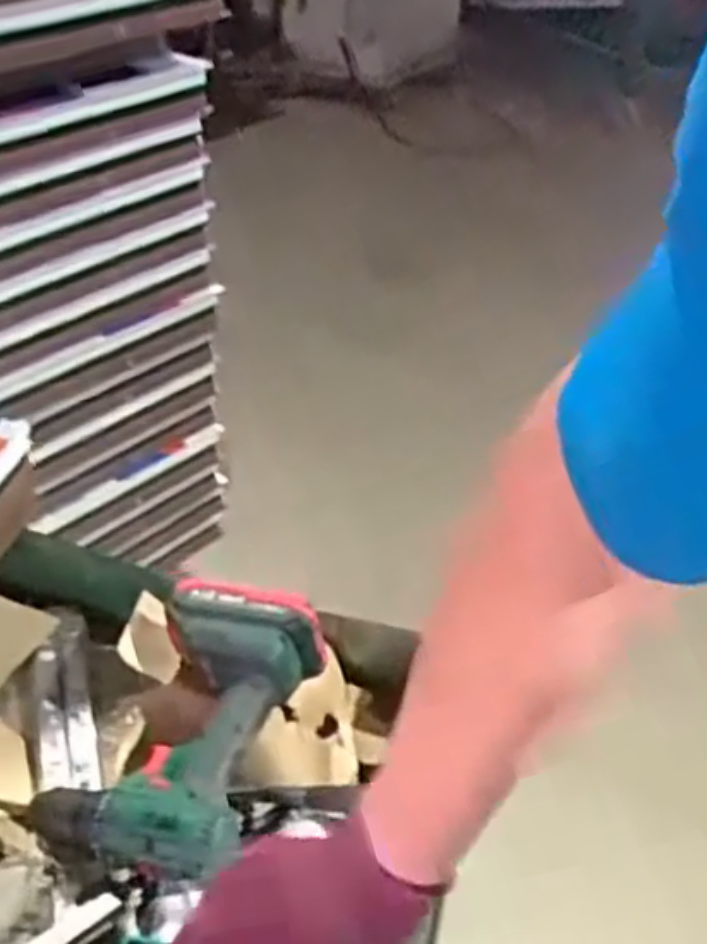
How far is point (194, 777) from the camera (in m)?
0.724
